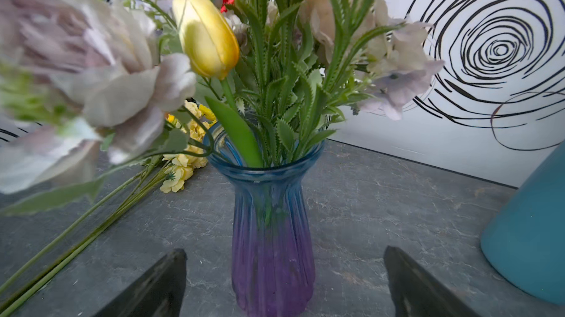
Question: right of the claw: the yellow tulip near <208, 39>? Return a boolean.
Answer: false

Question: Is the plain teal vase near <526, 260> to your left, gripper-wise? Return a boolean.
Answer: false

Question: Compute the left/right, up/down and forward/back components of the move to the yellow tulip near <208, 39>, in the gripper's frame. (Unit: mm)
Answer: Go 44 millimeters left, 83 millimeters up and 64 millimeters forward.

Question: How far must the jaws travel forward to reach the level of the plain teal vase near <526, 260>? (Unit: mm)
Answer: 107 millimeters or so.

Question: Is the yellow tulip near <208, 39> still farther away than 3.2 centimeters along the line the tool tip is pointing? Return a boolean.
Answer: true

